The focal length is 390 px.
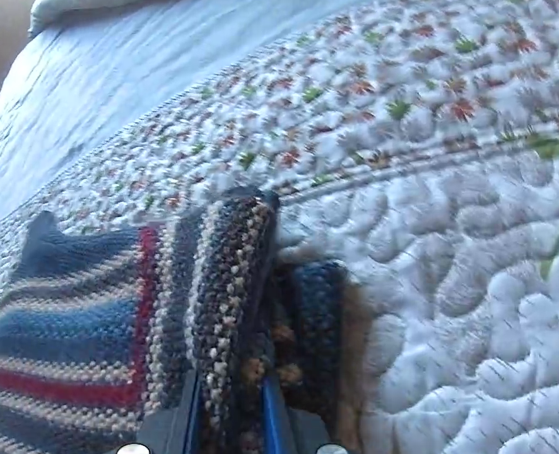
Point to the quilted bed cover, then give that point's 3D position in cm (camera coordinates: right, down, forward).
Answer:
[515,316], at (8.1, 2.7, 11.2)

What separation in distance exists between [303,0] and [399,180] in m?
0.21

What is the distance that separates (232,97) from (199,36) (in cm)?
16.3

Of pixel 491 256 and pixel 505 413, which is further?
pixel 491 256

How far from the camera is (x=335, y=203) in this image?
0.569ft

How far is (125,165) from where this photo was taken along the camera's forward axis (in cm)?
33.8

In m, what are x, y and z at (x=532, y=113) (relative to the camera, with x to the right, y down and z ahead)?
(0.107, -0.051, 0.133)

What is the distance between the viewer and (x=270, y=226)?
5.55 inches

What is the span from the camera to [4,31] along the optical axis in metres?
1.45

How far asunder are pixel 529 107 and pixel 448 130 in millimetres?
40

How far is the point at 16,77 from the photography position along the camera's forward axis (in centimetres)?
103.9

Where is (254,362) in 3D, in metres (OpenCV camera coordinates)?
(-0.007, 0.041, 0.113)

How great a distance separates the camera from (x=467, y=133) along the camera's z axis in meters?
0.15

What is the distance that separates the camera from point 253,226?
0.452ft

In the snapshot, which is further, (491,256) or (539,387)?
(491,256)

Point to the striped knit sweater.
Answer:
(79,342)

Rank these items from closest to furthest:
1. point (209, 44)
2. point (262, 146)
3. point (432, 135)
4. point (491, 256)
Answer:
point (491, 256) → point (432, 135) → point (262, 146) → point (209, 44)

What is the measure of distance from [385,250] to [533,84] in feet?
0.34

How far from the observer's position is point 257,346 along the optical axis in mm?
118
